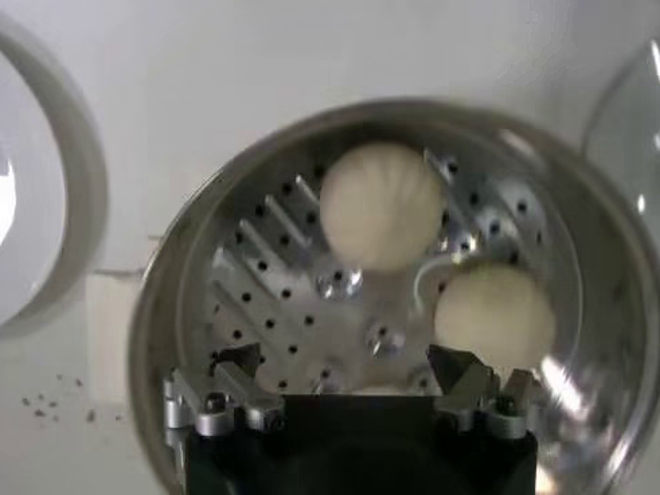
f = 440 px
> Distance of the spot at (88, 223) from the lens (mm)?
426 mm.
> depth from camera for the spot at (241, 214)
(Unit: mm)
It's about 296 mm away.
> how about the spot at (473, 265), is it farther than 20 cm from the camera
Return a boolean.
True
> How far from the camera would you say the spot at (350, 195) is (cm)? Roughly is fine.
Approximately 26 cm.
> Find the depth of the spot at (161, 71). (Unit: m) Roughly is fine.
Close to 0.40 m.
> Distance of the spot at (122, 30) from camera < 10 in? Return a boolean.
False
